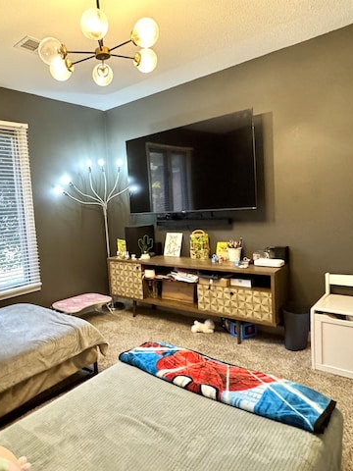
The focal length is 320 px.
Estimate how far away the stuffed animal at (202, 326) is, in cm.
320.8
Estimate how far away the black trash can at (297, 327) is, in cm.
265.2
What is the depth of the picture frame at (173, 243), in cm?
368.9
